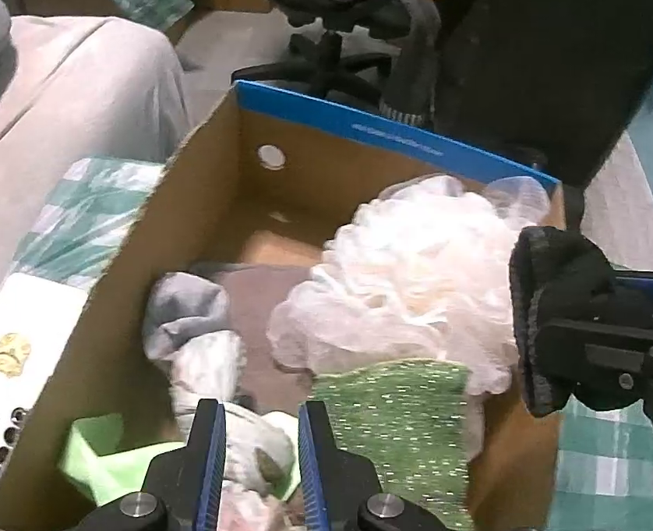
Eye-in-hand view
Quick one: depth of the grey sock @ 186,311? Answer in meters. Round it. Digits only. 0.24
Quick one: the cardboard box @ 182,202 or the green sparkly cloth @ 397,428, which is farther out from the camera? cardboard box
When you look at this photo, can you tell me which of the two, the white card @ 11,381 or point 452,356, is positioned farther away from the camera that took it? white card @ 11,381
From the camera's point of view, is point 388,437 more than 0.08 metres away? Reply YES or NO. YES
Figure out whether point 587,520 or point 632,104 is nearer the camera. point 587,520
So which is further, point 339,5 or point 517,380? point 339,5
